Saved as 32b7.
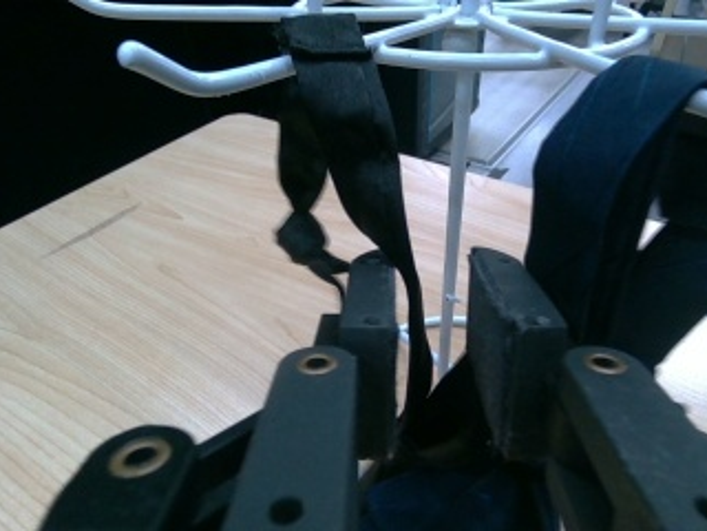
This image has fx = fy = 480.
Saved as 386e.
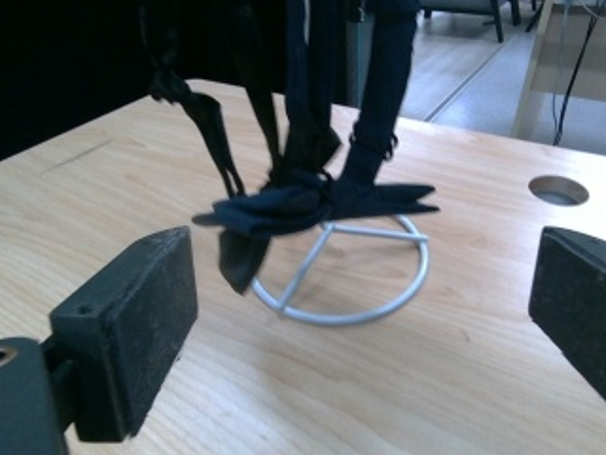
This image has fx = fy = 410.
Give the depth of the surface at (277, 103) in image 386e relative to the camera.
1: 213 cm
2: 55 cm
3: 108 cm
2
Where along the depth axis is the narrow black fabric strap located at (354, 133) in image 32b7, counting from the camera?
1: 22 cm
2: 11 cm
2
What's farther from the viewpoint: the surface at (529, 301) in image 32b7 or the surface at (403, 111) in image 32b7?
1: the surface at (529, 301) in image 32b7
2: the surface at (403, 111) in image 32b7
2
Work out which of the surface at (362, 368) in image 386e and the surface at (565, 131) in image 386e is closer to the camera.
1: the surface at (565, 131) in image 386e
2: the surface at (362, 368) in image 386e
2
